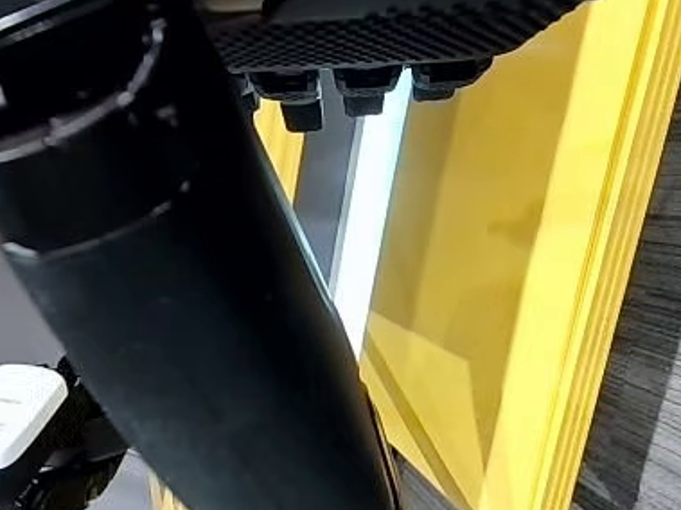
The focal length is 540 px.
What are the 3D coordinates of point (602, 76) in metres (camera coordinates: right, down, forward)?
(0.277, -0.191, 0.592)

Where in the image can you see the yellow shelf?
(530, 246)

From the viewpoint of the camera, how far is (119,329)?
0.067 meters

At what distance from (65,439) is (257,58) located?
1.311 ft

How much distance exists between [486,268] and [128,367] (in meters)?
0.694

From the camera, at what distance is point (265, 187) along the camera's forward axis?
7.3 centimetres

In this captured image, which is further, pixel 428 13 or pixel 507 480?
pixel 507 480

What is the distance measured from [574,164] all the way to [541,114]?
91 millimetres

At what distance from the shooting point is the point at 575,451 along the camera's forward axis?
1.952 feet

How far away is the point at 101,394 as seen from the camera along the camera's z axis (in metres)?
0.074

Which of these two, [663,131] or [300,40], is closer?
[300,40]

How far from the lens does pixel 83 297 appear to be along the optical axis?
6.5cm

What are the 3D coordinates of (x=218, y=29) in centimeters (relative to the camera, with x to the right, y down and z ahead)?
(-1.7, -3.1, 7.4)

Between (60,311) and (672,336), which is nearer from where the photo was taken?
(60,311)

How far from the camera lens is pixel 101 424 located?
41.3 centimetres

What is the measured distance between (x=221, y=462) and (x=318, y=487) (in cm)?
1.8

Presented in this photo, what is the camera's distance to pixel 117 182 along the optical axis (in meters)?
0.060

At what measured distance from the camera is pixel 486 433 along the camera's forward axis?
0.697 metres
